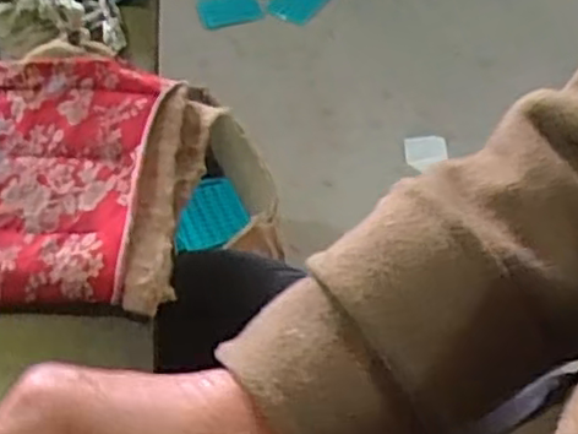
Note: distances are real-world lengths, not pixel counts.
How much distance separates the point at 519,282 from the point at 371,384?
62mm

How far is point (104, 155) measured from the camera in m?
0.445

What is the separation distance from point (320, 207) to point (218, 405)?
1126 mm

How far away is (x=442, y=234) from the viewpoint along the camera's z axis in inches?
11.52

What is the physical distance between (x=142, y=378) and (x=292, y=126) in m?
1.259

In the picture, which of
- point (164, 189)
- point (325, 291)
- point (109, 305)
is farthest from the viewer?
point (164, 189)

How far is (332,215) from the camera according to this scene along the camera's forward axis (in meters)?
1.387

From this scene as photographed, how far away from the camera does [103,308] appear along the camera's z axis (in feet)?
1.312

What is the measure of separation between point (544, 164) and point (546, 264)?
0.038 metres

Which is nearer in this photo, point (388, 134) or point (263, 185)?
point (263, 185)

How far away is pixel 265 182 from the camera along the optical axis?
1.014 metres

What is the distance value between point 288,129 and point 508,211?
122.0cm

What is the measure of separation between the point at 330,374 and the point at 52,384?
0.297ft

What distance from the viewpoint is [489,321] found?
11.42 inches

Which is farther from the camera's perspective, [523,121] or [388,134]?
[388,134]

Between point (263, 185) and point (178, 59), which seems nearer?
point (263, 185)

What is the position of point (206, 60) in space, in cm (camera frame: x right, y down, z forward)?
(-15.8, -30.0, 158.3)

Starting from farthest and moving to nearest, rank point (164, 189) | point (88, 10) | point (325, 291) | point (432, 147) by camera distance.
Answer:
1. point (432, 147)
2. point (88, 10)
3. point (164, 189)
4. point (325, 291)

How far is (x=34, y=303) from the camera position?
39.8 centimetres

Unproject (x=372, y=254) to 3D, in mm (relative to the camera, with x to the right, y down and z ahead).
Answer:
(29, 13, 296)

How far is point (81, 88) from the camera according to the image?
473mm

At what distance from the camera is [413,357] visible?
0.286 meters

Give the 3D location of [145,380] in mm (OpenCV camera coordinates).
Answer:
(-49, 55, 282)
